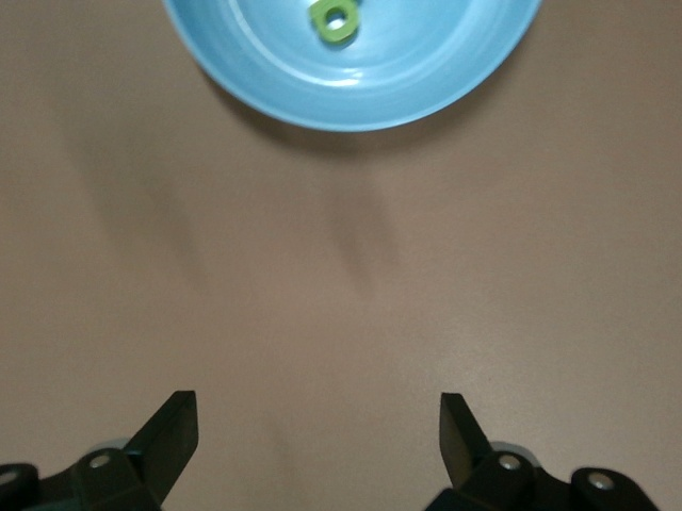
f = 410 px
Would the spot at pixel 510,379 be farther from the viewpoint than the spot at pixel 182,460?
1) Yes 2) No
1
For my depth test, please say which of the spot at pixel 181,23 and the spot at pixel 209,224 is the farther object.
1) the spot at pixel 181,23 2) the spot at pixel 209,224
2
For the spot at pixel 454,452 and the blue plate at pixel 266,75, which is farther from the camera?
1) the spot at pixel 454,452 2) the blue plate at pixel 266,75
2
Length of the straight line joining the blue plate at pixel 266,75 and the spot at pixel 181,23?
1) 9.2 cm 2) 4.6 cm 3) 6.5 cm
2
How far is the spot at pixel 159,194 from me, looking through this camera?
1) 23.8 cm 2) 2.4 cm 3) 11.1 cm 4) 5.2 cm
1
Where along the depth axis is the spot at pixel 550,313, counting from the camera?
1) 36.9 cm 2) 15.5 cm 3) 23.9 cm
3
